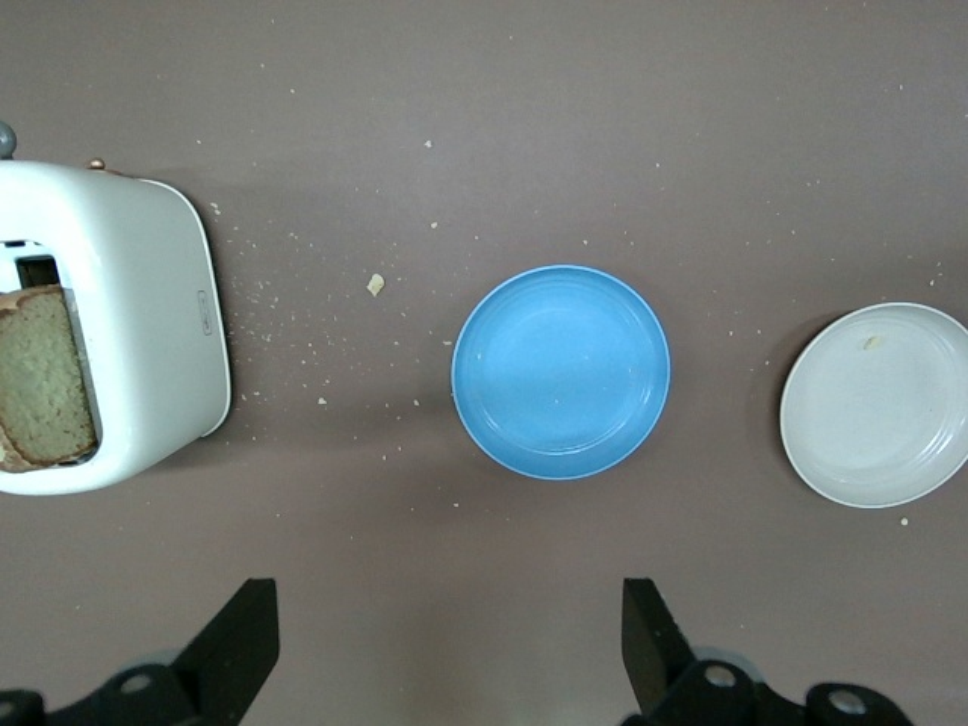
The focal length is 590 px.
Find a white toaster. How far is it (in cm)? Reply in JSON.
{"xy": [145, 333], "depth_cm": 40.9}
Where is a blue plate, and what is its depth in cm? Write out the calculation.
Position in the image: (561, 371)
Edges: (451, 372), (670, 372)
Apparent size = 670 - 451 = 219 px
Real size ~ 20.0 cm
Depth = focal length * real size / apparent size = 590 * 20.0 / 219 = 53.9 cm
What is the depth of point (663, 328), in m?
0.551
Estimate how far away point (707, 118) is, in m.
0.515
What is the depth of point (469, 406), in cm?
54.5
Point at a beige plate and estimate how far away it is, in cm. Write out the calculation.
Position in the image: (878, 404)
Edges: (873, 306), (873, 508)
Apparent size = 508 - 306 = 202 px
Real size ~ 19.8 cm
Depth = focal length * real size / apparent size = 590 * 19.8 / 202 = 57.8 cm
